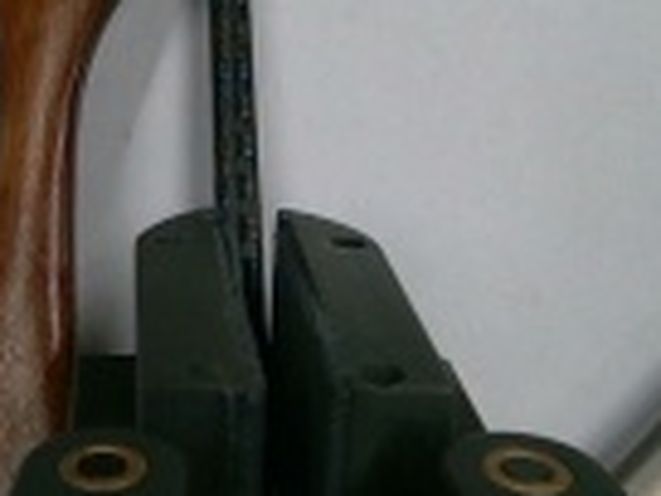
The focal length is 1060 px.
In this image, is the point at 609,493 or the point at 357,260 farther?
the point at 357,260

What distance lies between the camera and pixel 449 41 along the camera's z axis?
136 millimetres

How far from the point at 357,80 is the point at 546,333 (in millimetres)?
37

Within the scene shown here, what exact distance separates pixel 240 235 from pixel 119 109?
34mm

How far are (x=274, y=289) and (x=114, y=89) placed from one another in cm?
4.2

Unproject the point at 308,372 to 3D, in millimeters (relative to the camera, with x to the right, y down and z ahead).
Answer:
(-2, 10, 85)

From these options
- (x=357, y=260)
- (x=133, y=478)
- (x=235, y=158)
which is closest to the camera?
(x=133, y=478)

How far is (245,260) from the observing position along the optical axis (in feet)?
0.326

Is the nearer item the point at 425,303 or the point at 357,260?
the point at 357,260

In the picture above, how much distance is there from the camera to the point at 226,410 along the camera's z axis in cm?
7.8

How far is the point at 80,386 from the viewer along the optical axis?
0.090 m

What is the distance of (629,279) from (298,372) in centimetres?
5.4

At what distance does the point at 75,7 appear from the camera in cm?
11.5

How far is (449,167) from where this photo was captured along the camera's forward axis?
0.424ft

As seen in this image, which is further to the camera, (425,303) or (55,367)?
(425,303)

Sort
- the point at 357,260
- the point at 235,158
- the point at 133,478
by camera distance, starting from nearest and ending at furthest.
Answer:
the point at 133,478
the point at 357,260
the point at 235,158

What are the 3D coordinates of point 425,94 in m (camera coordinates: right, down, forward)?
(0.011, -0.019, 0.132)

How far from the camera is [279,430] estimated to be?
9.1cm

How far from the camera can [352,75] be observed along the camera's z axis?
0.132 meters

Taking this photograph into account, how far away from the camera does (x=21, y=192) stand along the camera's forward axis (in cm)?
10.8

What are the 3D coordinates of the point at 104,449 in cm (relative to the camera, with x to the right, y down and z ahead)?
(-1.6, 1.4, 7.1)

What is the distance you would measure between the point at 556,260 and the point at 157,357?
6.1cm

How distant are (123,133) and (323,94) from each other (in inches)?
0.98
